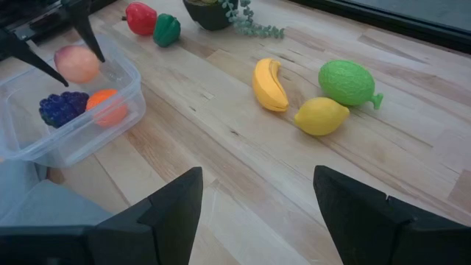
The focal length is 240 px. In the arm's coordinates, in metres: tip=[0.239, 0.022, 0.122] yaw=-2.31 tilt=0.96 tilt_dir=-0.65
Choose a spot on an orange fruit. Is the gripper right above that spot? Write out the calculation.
Orange fruit: at (107, 121)
Where the gripper would land: (266, 237)
Error right in the picture ≈ -0.188 m
Error up in the picture ≈ 0.133 m
Picture right, in the arm's axes = (cos(yaw), sin(yaw)) = (cos(-2.31), sin(-2.31)) = (-0.674, -0.739)
Picture up, in the arm's axes = (-sin(yaw), cos(yaw)) = (0.739, -0.674)
Move = error right * picture right + error up * picture up = -0.188 * (-0.674, -0.739) + 0.133 * (0.739, -0.674) = (0.225, 0.049) m
Goal = tip + move = (0.239, 0.022) + (0.225, 0.049) = (0.464, 0.071) m
Length of the move = sqrt(0.225^2 + 0.049^2) = 0.230 m
Lined up (within 0.02 m)? 0.230 >= 0.02, so no
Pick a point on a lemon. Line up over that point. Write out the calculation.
Lemon: at (321, 115)
Where the gripper would land: (266, 237)
Error right in the picture ≈ 0.068 m
Error up in the picture ≈ 0.117 m
Picture right, in the arm's axes = (cos(yaw), sin(yaw)) = (cos(-2.31), sin(-2.31)) = (-0.674, -0.739)
Picture up, in the arm's axes = (-sin(yaw), cos(yaw)) = (0.739, -0.674)
Move = error right * picture right + error up * picture up = 0.068 * (-0.674, -0.739) + 0.117 * (0.739, -0.674) = (0.041, -0.129) m
Goal = tip + move = (0.239, 0.022) + (0.041, -0.129) = (0.280, -0.107) m
Length of the move = sqrt(0.041^2 + (-0.129)^2) = 0.135 m
Lined up before moving (within 0.02 m)? 0.135 >= 0.02, so no
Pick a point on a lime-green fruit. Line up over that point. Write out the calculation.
Lime-green fruit: at (346, 79)
Where the gripper would land: (266, 237)
Error right in the picture ≈ 0.105 m
Error up in the picture ≈ 0.163 m
Picture right, in the arm's axes = (cos(yaw), sin(yaw)) = (cos(-2.31), sin(-2.31)) = (-0.674, -0.739)
Picture up, in the arm's axes = (-sin(yaw), cos(yaw)) = (0.739, -0.674)
Move = error right * picture right + error up * picture up = 0.105 * (-0.674, -0.739) + 0.163 * (0.739, -0.674) = (0.050, -0.187) m
Goal = tip + move = (0.239, 0.022) + (0.050, -0.187) = (0.289, -0.165) m
Length of the move = sqrt(0.050^2 + (-0.187)^2) = 0.194 m
Lined up before moving (within 0.02 m)? 0.194 >= 0.02, so no
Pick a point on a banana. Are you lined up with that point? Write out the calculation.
Banana: at (270, 94)
Where the gripper would land: (266, 237)
Error right in the picture ≈ 0.016 m
Error up in the picture ≈ 0.162 m
Picture right, in the arm's axes = (cos(yaw), sin(yaw)) = (cos(-2.31), sin(-2.31)) = (-0.674, -0.739)
Picture up, in the arm's axes = (-sin(yaw), cos(yaw)) = (0.739, -0.674)
Move = error right * picture right + error up * picture up = 0.016 * (-0.674, -0.739) + 0.162 * (0.739, -0.674) = (0.109, -0.121) m
Goal = tip + move = (0.239, 0.022) + (0.109, -0.121) = (0.348, -0.099) m
Length of the move = sqrt(0.109^2 + (-0.121)^2) = 0.163 m
Lined up (within 0.02 m)? 0.163 >= 0.02, so no
